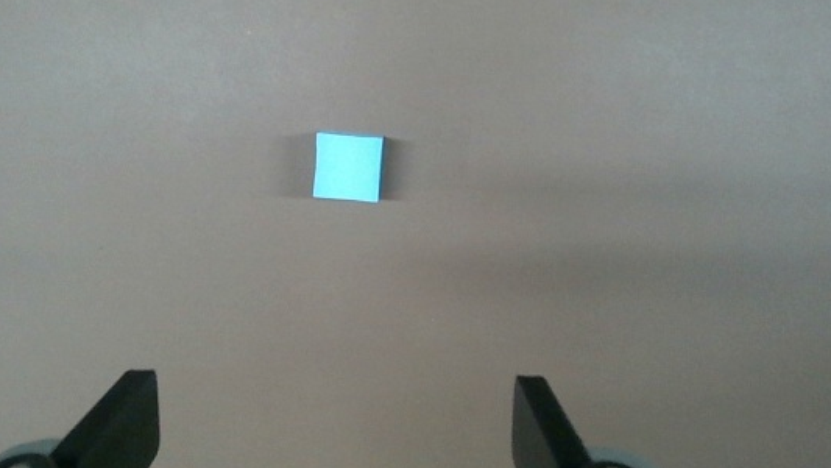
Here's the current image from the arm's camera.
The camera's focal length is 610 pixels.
- Vertical offset of the light blue block w.r.t. gripper axis, tool frame. I need it in meters.
- Up by 0.05 m
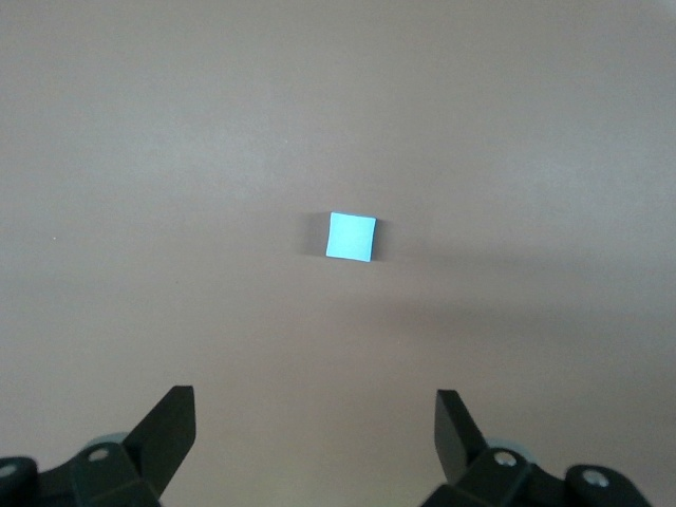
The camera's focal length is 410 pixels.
- Vertical offset of the light blue block w.r.t. gripper axis, tool frame. I need it in meters.
- Up by 0.06 m
